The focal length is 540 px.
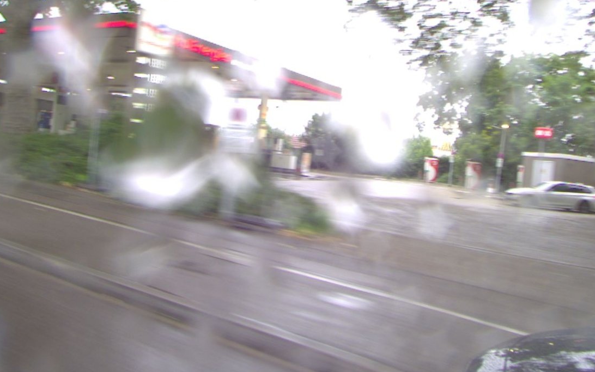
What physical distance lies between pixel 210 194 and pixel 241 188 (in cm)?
119

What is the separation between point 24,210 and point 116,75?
27587 mm

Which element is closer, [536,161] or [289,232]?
[289,232]

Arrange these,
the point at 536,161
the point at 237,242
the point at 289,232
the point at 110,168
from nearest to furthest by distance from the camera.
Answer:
the point at 237,242, the point at 289,232, the point at 110,168, the point at 536,161

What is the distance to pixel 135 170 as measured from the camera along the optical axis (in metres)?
12.9

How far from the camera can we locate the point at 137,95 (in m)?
12.7

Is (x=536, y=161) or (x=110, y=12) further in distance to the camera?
(x=536, y=161)

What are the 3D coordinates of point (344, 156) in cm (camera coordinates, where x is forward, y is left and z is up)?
(4845, -422, 259)

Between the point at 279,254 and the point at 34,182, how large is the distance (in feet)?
26.5

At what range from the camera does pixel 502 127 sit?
41046 mm

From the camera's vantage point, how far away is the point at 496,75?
21.5m

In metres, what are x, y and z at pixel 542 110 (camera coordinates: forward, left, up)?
(36.49, -16.81, 5.00)

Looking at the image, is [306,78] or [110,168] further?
[306,78]

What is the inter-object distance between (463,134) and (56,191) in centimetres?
4403

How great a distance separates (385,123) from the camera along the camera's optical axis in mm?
61387

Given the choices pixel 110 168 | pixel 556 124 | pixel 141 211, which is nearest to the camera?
pixel 141 211

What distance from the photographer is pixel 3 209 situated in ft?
29.3

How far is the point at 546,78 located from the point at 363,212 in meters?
26.6

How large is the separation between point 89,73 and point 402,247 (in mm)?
30340

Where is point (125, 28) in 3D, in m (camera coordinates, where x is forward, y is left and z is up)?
(20.10, 6.49, 5.74)

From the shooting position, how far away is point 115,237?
7.57 meters

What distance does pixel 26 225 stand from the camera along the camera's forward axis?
7802 mm

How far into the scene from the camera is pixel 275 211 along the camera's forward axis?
10.4 metres
